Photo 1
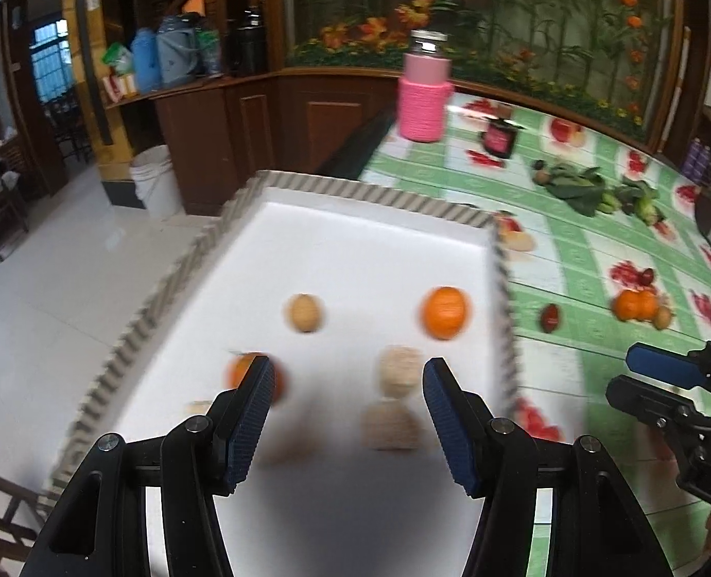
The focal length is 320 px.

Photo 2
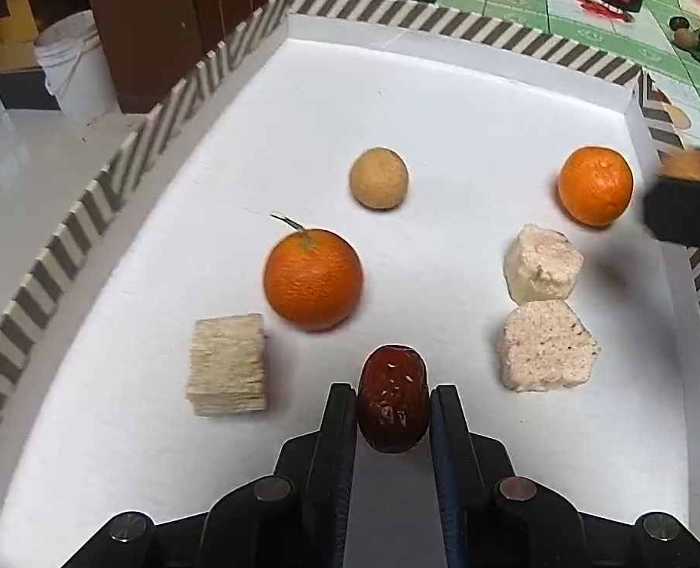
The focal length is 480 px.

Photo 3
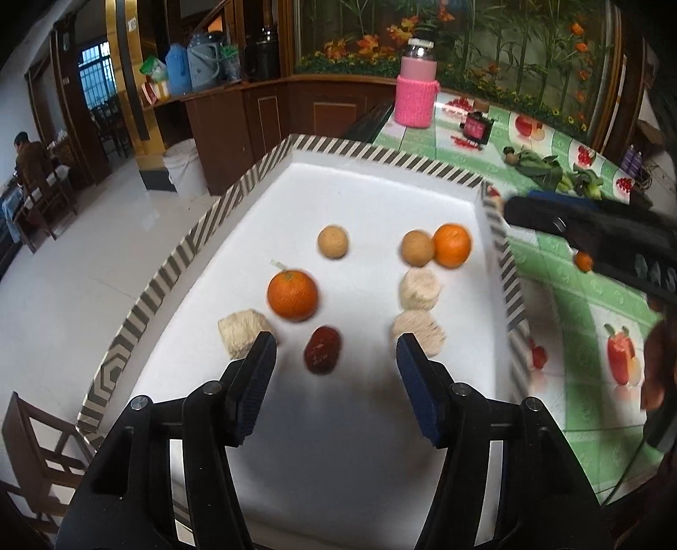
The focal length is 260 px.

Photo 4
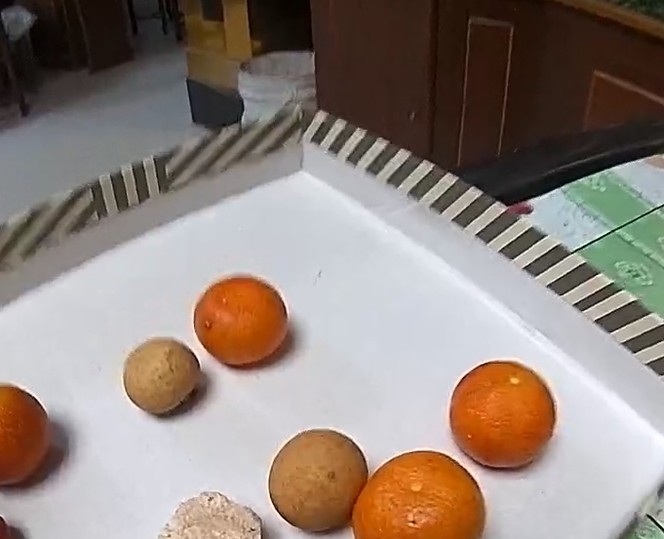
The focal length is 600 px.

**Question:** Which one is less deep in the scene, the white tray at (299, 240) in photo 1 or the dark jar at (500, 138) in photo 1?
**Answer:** The white tray is closer.

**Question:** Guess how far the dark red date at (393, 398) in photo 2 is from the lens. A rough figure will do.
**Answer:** Roughly 115 mm from the viewpoint.

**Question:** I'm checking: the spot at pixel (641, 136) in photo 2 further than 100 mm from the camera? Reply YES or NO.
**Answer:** YES.

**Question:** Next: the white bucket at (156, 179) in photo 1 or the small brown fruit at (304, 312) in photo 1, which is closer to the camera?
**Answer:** The nearer one is the small brown fruit.

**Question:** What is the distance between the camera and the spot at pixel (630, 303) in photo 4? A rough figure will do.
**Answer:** The depth is 190 mm.

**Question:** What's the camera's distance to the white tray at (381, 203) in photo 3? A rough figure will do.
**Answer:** It's roughly 245 mm from the lens.

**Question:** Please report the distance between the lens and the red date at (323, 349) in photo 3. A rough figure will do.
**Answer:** Estimated at 136 mm.

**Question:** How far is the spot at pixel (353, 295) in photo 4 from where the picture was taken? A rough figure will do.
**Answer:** It's roughly 235 mm from the lens.

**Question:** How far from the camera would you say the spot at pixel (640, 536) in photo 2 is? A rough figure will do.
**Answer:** Roughly 60 mm.

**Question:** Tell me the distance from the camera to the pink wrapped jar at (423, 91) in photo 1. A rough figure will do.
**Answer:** 403 mm, roughly.

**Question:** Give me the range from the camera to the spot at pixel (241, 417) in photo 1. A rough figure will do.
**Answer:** 80 mm, roughly.

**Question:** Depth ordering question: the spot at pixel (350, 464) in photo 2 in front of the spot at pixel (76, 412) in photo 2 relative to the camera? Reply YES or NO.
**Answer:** YES.

